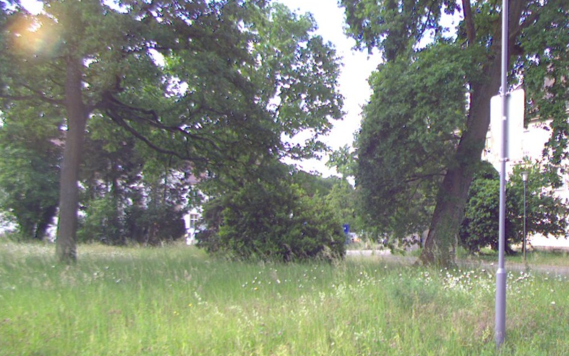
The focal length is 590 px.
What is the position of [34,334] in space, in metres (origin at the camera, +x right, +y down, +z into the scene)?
(-2.61, 1.61, 6.62)

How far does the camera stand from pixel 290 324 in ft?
20.7

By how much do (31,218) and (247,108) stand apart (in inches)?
1199

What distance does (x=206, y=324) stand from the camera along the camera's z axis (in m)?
6.67

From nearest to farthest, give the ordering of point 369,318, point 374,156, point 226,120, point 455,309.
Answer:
1. point 369,318
2. point 455,309
3. point 374,156
4. point 226,120

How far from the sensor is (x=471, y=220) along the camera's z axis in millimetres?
38075

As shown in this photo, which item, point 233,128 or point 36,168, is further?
point 36,168

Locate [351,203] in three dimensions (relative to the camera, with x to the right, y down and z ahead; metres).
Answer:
(2.12, 0.76, 18.32)

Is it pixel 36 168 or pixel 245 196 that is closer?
pixel 245 196

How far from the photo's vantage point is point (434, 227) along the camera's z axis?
66.3 ft

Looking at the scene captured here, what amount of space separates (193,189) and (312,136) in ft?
32.5

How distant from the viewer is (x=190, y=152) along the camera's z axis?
2671 cm

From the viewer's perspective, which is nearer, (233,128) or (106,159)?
(233,128)

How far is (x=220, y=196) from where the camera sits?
29.6 m

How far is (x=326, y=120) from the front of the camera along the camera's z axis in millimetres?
45167

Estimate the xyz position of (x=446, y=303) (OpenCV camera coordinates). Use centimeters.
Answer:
(199, 147, 701)

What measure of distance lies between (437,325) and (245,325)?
217cm

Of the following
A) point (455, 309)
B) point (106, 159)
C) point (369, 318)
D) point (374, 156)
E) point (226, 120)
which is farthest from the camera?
point (106, 159)

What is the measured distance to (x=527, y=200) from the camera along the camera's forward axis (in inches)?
1477

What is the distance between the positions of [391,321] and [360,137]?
12041mm

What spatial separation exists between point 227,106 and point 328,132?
1848 centimetres

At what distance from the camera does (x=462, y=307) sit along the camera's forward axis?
6.69 meters

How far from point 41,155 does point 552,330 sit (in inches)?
1672
